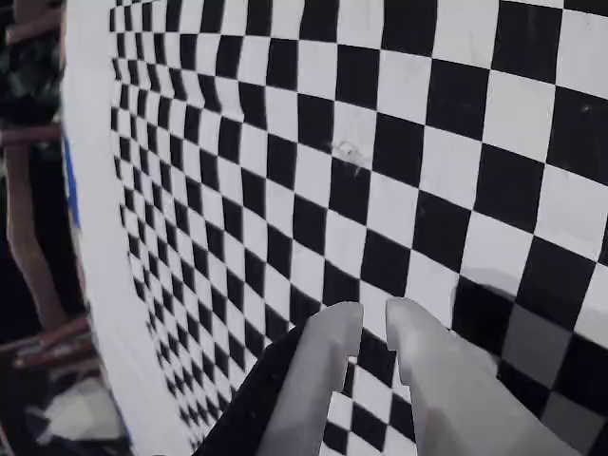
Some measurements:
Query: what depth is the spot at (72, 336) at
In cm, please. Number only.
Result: 79.2
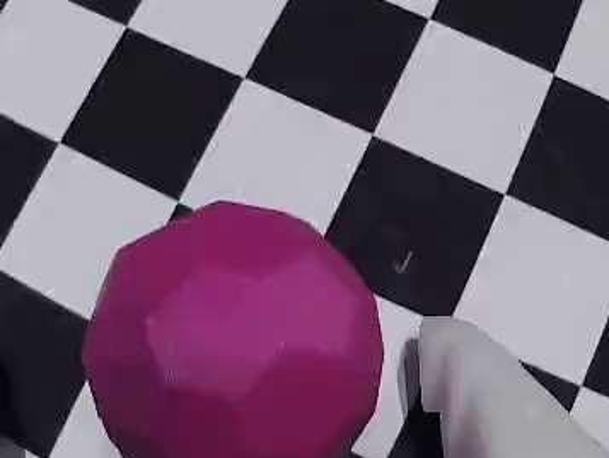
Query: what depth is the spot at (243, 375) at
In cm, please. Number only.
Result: 9.1
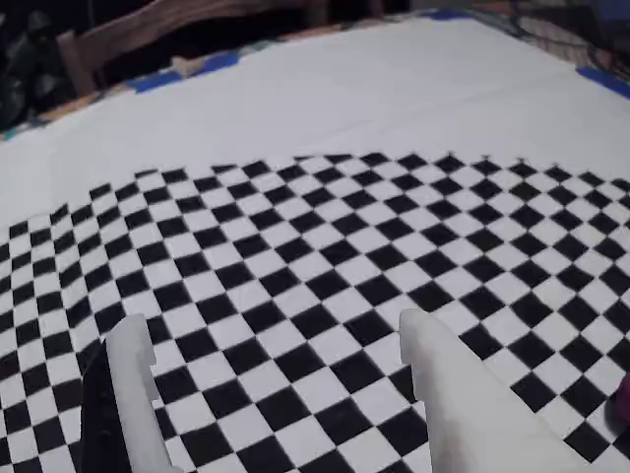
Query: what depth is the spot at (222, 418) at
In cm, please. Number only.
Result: 23.4
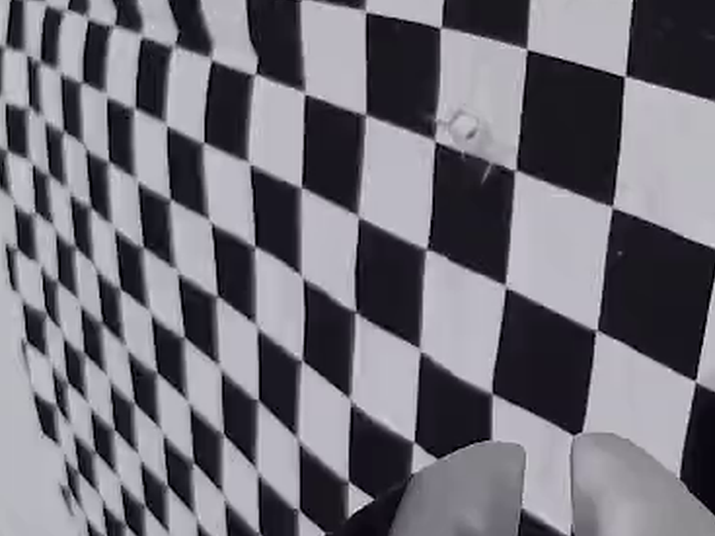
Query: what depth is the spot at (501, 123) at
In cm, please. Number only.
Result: 17.2
